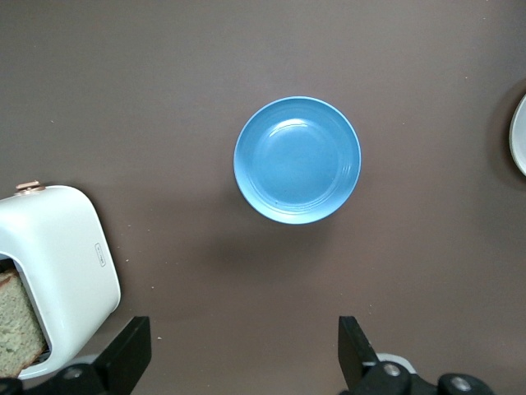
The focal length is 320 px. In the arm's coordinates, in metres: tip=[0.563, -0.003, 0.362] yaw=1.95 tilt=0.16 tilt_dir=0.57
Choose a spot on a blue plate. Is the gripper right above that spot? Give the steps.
Blue plate: pixel (298, 156)
Spot straight below the gripper: (252, 184)
Error right in the image ≈ 0.076 m
Error up in the image ≈ 0.042 m
Image right, in the arm's axes = (cos(yaw), sin(yaw)) = (cos(1.95), sin(1.95)) = (-0.370, 0.929)
Image up, in the arm's axes = (-sin(yaw), cos(yaw)) = (-0.929, -0.370)
Move = error right × image right + error up × image up = 0.076 × (-0.370, 0.929) + 0.042 × (-0.929, -0.370) = (-0.067, 0.055) m
New position = tip + move = (0.563, -0.003) + (-0.067, 0.055) = (0.496, 0.052) m
Length of the move = √((-0.067)² + 0.055²) = 0.087 m
Lined up (within 0.02 m)? 0.087 ≥ 0.02, so no
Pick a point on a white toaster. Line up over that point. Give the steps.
White toaster: pixel (52, 236)
Spot straight below the gripper: (252, 184)
Error right in the image ≈ -0.253 m
Error up in the image ≈ -0.036 m
Image right, in the arm's axes = (cos(yaw), sin(yaw)) = (cos(1.95), sin(1.95)) = (-0.370, 0.929)
Image up, in the arm's axes = (-sin(yaw), cos(yaw)) = (-0.929, -0.370)
Move = error right × image right + error up × image up = -0.253 × (-0.370, 0.929) + (-0.036) × (-0.929, -0.370) = (0.127, -0.222) m
New position = tip + move = (0.563, -0.003) + (0.127, -0.222) = (0.690, -0.225) m
Length of the move = √(0.127² + (-0.222)²) = 0.256 m
Lined up already (within 0.02 m)? 0.256 ≥ 0.02, so no
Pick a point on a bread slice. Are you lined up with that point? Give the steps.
Bread slice: pixel (22, 341)
Spot straight below the gripper: (252, 184)
Error right in the image ≈ -0.271 m
Error up in the image ≈ -0.144 m
Image right, in the arm's axes = (cos(yaw), sin(yaw)) = (cos(1.95), sin(1.95)) = (-0.370, 0.929)
Image up, in the arm's axes = (-sin(yaw), cos(yaw)) = (-0.929, -0.370)
Move = error right × image right + error up × image up = -0.271 × (-0.370, 0.929) + (-0.144) × (-0.929, -0.370) = (0.234, -0.198) m
New position = tip + move = (0.563, -0.003) + (0.234, -0.198) = (0.797, -0.201) m
Length of the move = √(0.234² + (-0.198)²) = 0.307 m
Lined up (within 0.02 m)? 0.307 ≥ 0.02, so no
